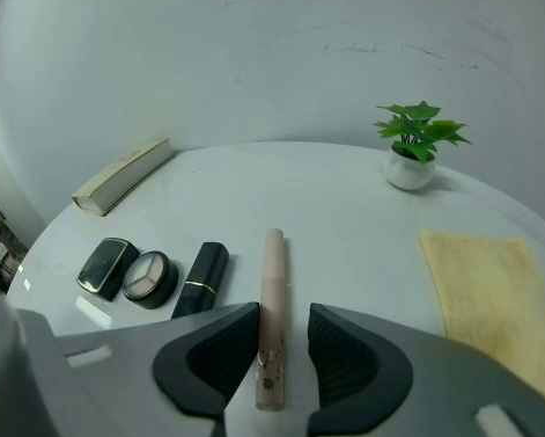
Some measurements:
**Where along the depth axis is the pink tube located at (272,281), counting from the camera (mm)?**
Roughly 125 mm.

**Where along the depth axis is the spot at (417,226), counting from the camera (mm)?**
Roughly 140 mm.

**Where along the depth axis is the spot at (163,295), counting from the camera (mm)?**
Roughly 123 mm.

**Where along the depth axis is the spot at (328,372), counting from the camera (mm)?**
Roughly 78 mm.

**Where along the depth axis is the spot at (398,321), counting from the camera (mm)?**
Roughly 89 mm.

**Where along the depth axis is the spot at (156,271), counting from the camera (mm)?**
Roughly 130 mm.

